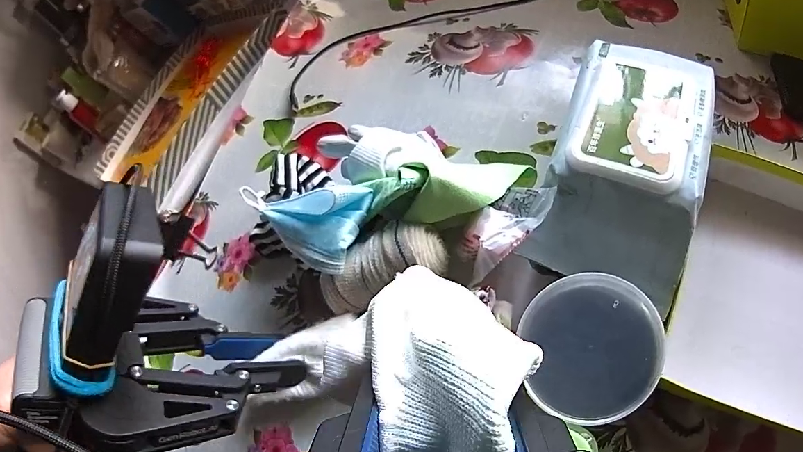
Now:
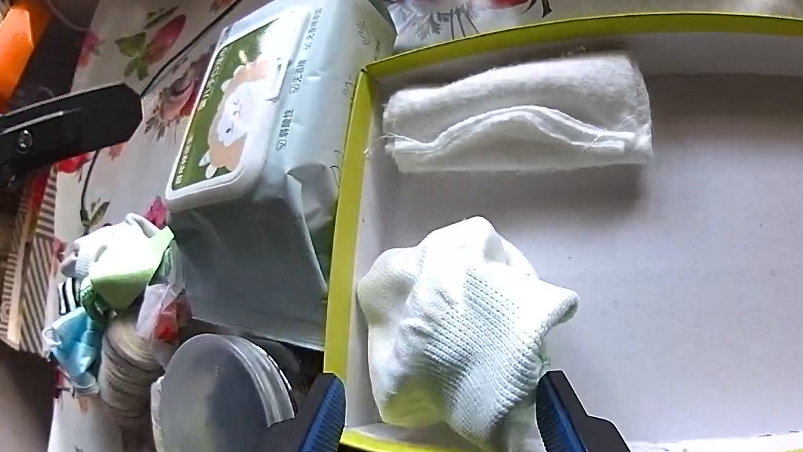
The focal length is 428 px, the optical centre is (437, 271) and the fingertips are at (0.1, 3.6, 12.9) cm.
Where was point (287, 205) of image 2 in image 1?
[690, 217]
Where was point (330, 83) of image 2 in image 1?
[707, 148]
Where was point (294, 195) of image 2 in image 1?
[694, 213]
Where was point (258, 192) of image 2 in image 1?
[672, 198]
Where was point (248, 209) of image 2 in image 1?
[656, 203]
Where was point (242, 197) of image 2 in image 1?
[659, 194]
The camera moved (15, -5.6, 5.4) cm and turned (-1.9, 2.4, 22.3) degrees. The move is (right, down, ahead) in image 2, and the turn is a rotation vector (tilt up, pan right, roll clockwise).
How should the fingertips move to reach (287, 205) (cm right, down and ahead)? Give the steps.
Same point in image 1: (690, 217)
Lens distortion: too large to triangulate
Depth by eye ≈ 13.8 cm
Right of the camera ≈ -5.1 cm
Down from the camera ≈ -2.2 cm
Offset = (right, down, depth) - fingertips = (-5.1, -2.2, 13.8) - (0.1, 3.6, 12.9) = (-5.2, -5.8, 0.9) cm
Would the fingertips close on that exact spot? no
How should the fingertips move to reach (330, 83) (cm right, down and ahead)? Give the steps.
Same point in image 1: (707, 148)
Lens distortion: too large to triangulate
Depth by eye ≈ 15.2 cm
Right of the camera ≈ -4.2 cm
Down from the camera ≈ -7.3 cm
Offset = (right, down, depth) - fingertips = (-4.2, -7.3, 15.2) - (0.1, 3.6, 12.9) = (-4.3, -10.9, 2.3) cm
Would the fingertips close on that exact spot? no
